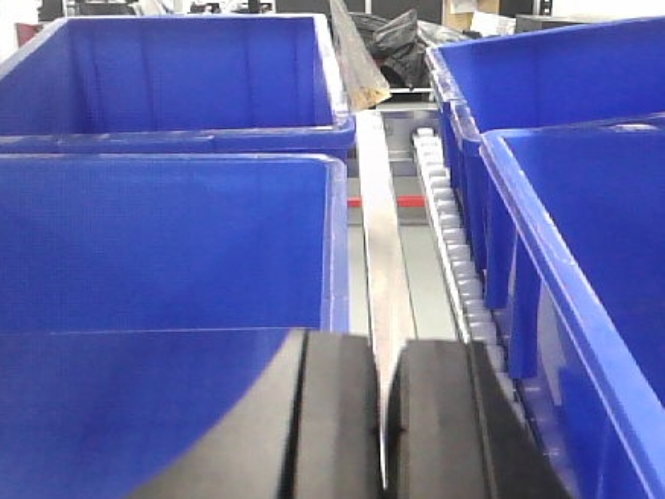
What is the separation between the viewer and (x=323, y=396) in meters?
0.100

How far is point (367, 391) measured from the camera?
0.102 metres

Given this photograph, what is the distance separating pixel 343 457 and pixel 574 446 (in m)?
0.427

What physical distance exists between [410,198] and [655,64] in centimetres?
35.6

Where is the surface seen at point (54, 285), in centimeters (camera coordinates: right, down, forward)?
(-22.6, 2.9, 62.6)

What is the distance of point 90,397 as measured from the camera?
57.7 cm

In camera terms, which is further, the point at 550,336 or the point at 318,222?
the point at 318,222

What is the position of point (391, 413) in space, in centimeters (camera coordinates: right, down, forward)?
(0.8, 2.2, 10.3)

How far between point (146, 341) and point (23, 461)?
0.141m

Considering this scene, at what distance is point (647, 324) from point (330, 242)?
34.1 cm

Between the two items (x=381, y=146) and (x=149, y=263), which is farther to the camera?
(x=381, y=146)

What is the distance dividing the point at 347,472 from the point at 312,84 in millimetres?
980

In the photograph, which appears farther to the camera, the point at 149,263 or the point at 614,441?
the point at 149,263

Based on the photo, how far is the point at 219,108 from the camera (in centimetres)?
105.5

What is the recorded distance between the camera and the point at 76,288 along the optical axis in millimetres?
628

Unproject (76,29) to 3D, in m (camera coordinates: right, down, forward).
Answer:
(-0.338, -0.292, 1.010)

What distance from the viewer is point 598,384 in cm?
35.0

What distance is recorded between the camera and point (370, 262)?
73.8cm

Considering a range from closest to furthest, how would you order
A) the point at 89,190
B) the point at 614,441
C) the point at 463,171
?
1. the point at 614,441
2. the point at 89,190
3. the point at 463,171

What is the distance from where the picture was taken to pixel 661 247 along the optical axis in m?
0.658

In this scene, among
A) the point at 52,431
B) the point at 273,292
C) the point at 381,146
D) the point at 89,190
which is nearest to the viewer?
the point at 52,431

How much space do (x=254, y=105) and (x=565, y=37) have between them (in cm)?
42.5

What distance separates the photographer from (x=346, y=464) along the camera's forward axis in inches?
3.49
